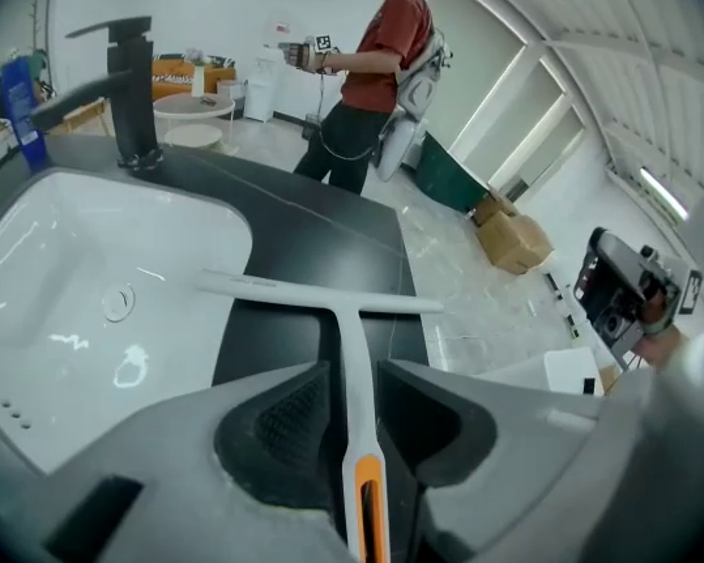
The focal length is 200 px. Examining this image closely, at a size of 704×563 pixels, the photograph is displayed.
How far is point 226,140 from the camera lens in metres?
1.457

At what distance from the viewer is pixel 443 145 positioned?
2.506m

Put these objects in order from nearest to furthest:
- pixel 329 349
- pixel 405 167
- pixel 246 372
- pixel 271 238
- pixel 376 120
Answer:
pixel 246 372, pixel 329 349, pixel 271 238, pixel 376 120, pixel 405 167

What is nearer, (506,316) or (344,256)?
(344,256)

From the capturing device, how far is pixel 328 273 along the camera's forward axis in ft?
0.704

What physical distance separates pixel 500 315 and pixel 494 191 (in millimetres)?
2010

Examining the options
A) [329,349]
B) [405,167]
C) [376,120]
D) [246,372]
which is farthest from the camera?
[405,167]

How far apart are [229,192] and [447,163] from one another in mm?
2569

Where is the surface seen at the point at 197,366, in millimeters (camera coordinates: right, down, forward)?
(-120, 69, 127)

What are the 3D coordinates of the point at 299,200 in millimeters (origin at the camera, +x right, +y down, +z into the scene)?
(-74, -113, 259)

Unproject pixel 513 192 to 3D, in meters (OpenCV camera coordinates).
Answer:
(3.410, -1.814, 3.195)

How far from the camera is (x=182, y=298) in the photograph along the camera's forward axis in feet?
0.477

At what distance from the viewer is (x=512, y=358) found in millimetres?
1516

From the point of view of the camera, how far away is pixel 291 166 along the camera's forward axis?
159.7 centimetres

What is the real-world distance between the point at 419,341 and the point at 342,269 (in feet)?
0.379

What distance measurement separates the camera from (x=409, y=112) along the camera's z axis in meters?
0.718

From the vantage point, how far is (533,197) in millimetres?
2871

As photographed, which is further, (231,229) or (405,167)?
(405,167)

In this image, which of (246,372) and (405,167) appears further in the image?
(405,167)

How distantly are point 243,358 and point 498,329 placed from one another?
213.9 centimetres

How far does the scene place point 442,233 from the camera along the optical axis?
2.060 metres

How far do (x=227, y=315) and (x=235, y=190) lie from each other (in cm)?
17.6

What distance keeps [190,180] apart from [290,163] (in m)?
1.734
